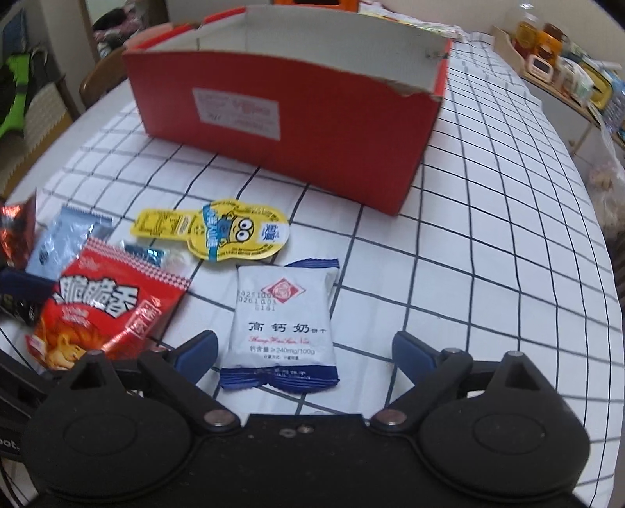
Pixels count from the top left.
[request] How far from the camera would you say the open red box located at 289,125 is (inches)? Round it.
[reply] About 7 in.
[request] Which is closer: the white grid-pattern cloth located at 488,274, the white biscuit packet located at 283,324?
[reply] The white biscuit packet.
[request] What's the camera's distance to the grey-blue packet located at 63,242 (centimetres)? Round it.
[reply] About 17 cm.
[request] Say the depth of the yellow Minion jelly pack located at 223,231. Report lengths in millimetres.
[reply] About 194 mm.
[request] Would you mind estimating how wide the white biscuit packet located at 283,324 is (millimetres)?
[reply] About 54 mm.
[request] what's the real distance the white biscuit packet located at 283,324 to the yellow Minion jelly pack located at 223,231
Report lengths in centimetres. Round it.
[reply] About 8 cm.
